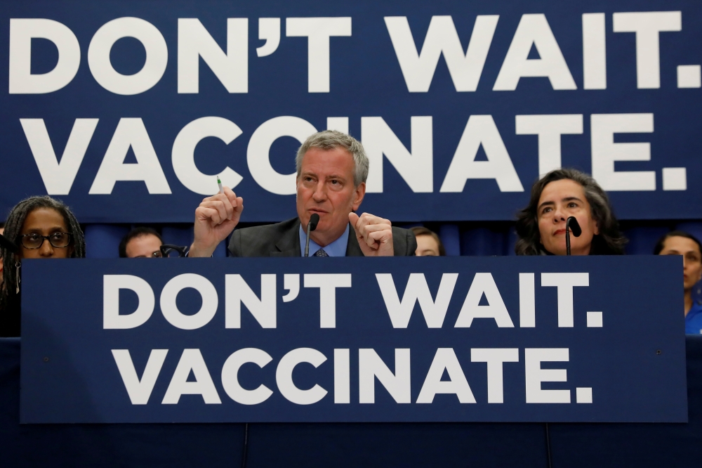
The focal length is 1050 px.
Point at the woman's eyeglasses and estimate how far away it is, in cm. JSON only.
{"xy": [41, 239], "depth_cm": 326.4}
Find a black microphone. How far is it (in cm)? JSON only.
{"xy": [309, 230], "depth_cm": 292.5}
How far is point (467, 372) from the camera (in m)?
2.45
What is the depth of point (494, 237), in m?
4.60
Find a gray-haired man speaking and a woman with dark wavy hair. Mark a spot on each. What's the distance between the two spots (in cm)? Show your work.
Gray-haired man speaking: at (314, 195), depth ≈ 329.4 cm
Woman with dark wavy hair: at (562, 206), depth ≈ 349.5 cm
Offset across the image ≈ 81.9 cm
Depth offset = 349.5 - 329.4 = 20.1 cm
Total distance = √(offset across the image² + depth offset²) = √(81.9² + 20.1²) = 84.3 cm
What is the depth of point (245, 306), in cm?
247.2
